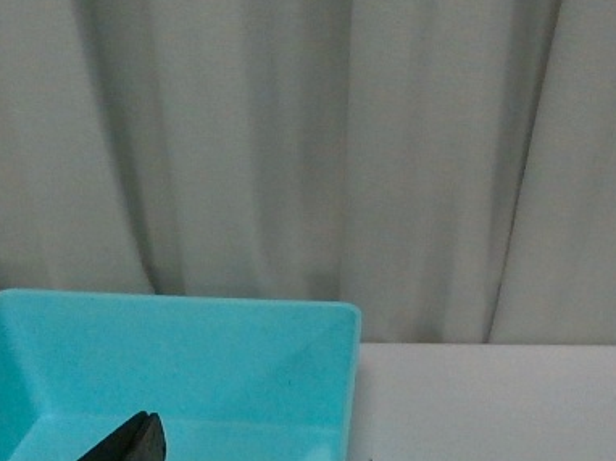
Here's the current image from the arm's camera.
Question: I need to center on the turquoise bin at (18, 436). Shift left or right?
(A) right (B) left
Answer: B

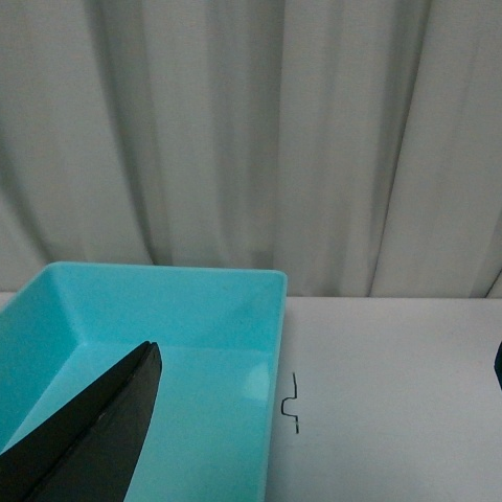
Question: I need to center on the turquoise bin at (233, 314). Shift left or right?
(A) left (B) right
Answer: A

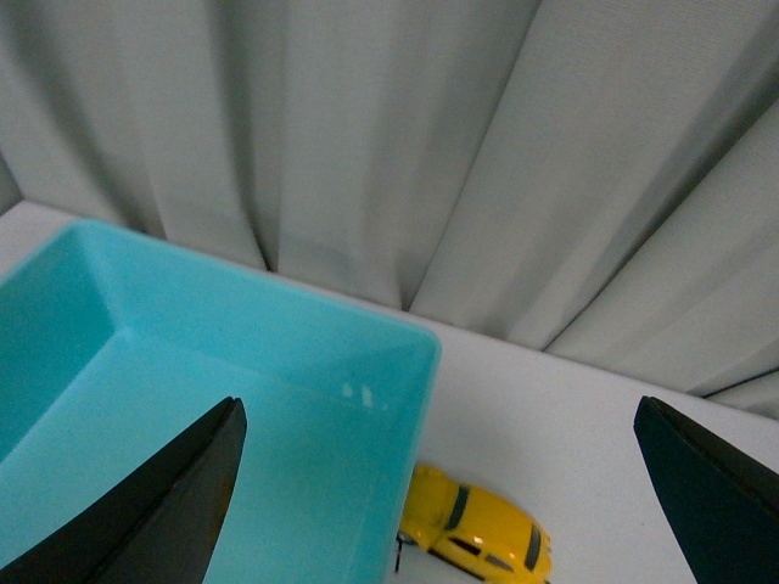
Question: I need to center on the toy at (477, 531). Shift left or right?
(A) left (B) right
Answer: B

